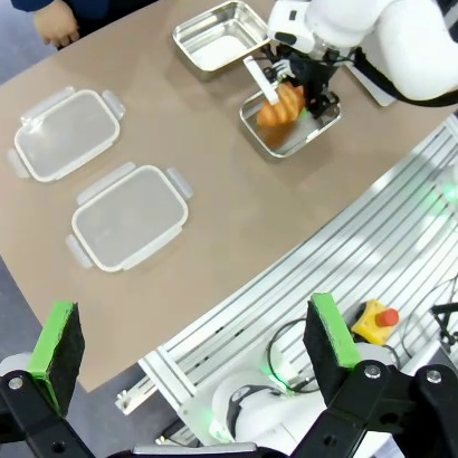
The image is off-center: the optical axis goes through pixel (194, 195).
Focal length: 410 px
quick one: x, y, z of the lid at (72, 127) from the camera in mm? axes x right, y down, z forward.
(-230, -128, 733)
